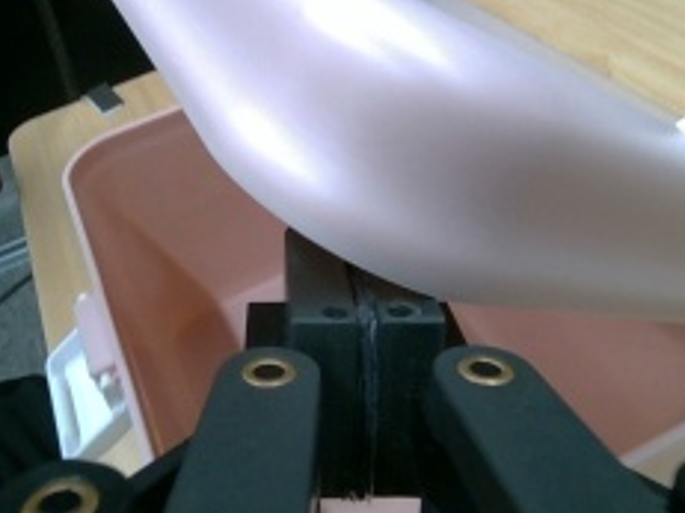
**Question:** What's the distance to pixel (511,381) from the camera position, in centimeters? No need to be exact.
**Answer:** around 7 cm

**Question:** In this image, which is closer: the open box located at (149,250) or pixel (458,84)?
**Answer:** pixel (458,84)

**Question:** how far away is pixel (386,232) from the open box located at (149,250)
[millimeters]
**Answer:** around 247 mm

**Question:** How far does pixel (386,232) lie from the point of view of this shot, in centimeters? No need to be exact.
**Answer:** around 8 cm

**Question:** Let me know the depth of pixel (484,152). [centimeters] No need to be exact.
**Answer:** around 8 cm

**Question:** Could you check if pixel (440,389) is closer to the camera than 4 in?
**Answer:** yes

